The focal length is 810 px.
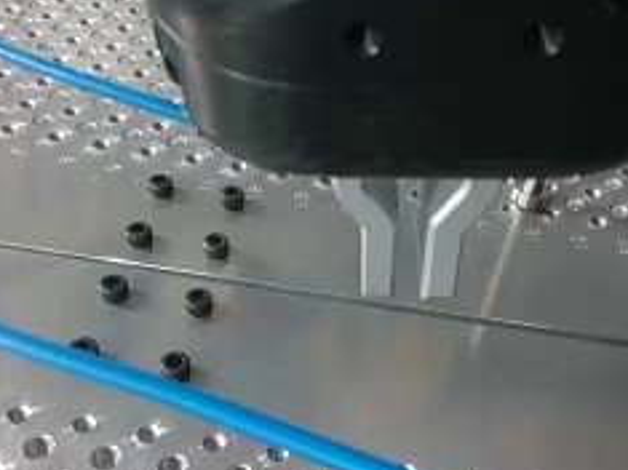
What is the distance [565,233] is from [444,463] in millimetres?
131

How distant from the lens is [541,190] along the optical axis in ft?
1.162

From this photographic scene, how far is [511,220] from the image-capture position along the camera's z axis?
0.347 metres

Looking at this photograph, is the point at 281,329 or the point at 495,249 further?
the point at 495,249

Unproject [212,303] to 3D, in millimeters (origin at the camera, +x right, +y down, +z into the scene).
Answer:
(-37, 25, 297)

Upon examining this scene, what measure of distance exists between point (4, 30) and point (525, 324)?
0.296 m

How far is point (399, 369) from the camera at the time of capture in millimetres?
281

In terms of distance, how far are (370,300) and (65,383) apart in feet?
0.362

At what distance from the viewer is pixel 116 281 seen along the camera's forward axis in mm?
296

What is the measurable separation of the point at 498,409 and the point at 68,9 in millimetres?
313

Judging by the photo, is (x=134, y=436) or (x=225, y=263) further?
(x=225, y=263)

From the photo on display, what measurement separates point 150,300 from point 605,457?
0.164 metres

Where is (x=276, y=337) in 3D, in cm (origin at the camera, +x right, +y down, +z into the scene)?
(-1.3, 3.6, 28.7)

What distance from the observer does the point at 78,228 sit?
31.9 cm

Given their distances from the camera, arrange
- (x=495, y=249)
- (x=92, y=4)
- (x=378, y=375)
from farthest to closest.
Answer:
(x=92, y=4) > (x=495, y=249) > (x=378, y=375)

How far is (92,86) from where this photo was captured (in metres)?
0.380

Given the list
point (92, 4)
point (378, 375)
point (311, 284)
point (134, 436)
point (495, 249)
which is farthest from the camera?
point (92, 4)

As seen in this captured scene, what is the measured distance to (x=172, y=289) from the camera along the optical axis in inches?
11.79

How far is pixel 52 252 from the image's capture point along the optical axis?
30.9 centimetres

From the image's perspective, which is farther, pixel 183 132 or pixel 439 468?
pixel 183 132

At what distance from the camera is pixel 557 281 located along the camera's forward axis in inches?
12.61

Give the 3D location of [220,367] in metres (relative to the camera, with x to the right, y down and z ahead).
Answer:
(-0.031, 0.045, 0.275)

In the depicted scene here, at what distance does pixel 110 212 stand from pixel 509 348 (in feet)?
0.537
